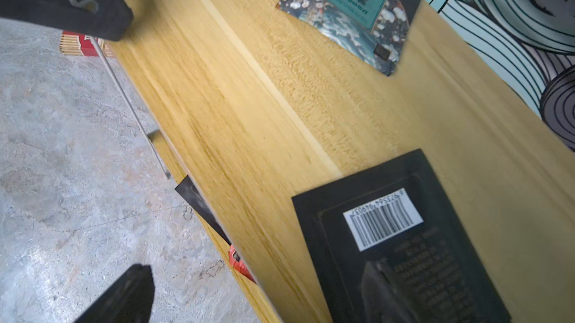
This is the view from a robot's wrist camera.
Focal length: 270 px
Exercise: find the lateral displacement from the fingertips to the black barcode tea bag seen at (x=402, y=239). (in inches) 2.6 inches to the right
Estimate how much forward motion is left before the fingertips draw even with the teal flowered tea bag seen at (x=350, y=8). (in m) 0.118 meters
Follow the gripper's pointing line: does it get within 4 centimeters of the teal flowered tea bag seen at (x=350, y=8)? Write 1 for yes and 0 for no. 0
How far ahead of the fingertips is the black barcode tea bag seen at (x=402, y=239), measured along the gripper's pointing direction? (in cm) 2.5 centimeters
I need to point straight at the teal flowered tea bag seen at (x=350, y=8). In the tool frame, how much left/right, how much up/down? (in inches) 2.3 inches to the right and 2.9 inches up
